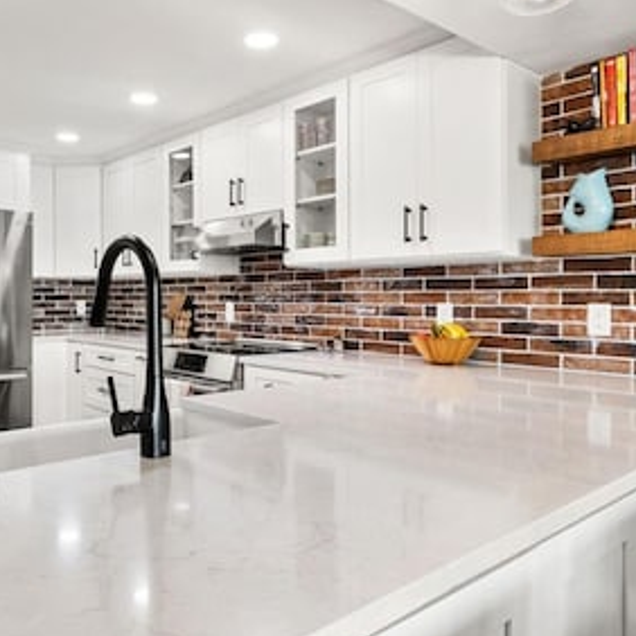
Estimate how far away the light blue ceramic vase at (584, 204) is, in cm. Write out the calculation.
Edge pixels: (588, 171), (588, 233)
Physical span ≈ 22.5 cm
Span in the image = 233 - 171 = 62 px
Focal length ≈ 650 px
Depth = focal length * physical span / span in the image = 650 * 22.5 / 62 = 235.9 cm
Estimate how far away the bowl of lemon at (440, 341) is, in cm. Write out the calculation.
Edge pixels: (412, 347), (479, 340)
Physical span ≈ 28.4 cm
Span in the image = sqrt((479 - 412)^2 + (347 - 340)^2) = 67 px
Depth = focal length * physical span / span in the image = 650 * 28.4 / 67 = 275.5 cm
